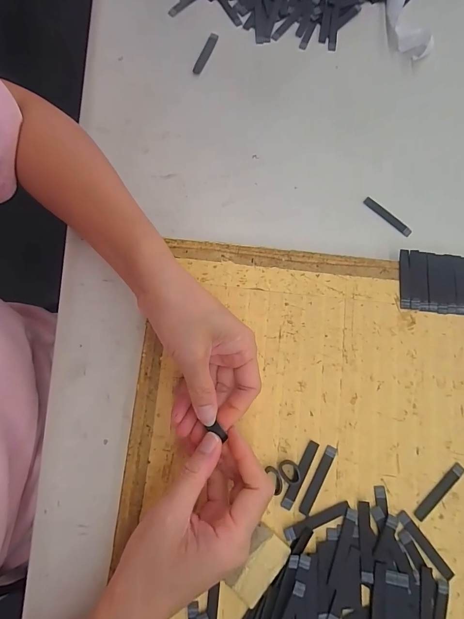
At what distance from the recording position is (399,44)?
37.3cm

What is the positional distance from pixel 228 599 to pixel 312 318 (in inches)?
9.70

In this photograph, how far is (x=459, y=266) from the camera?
30.8 centimetres

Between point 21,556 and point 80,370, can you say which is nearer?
point 80,370

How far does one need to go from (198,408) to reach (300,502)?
0.127m

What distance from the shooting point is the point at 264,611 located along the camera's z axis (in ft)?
0.804

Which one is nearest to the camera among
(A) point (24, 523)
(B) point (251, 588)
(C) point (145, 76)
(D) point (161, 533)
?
(D) point (161, 533)

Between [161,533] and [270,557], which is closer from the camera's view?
[161,533]

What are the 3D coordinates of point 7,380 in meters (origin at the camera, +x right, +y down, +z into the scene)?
(-0.187, 0.059, 0.253)

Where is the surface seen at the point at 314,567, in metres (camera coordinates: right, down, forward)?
(0.068, 0.212, 0.251)

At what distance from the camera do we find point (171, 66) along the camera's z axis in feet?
1.200

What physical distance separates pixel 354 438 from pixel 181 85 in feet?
1.405

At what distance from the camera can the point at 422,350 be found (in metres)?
0.292

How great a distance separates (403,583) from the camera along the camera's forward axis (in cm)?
24.9

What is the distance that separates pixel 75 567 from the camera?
0.263 m

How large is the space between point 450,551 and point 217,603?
0.661 ft

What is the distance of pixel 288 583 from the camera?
0.808ft

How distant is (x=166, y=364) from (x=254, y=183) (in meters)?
0.218

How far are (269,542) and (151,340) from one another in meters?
0.201

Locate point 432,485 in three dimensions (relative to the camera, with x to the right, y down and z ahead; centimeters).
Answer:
(17.7, 15.5, 26.9)

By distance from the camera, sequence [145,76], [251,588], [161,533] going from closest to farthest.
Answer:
[161,533] < [251,588] < [145,76]

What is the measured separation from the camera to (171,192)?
33.3 cm

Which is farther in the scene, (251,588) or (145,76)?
(145,76)
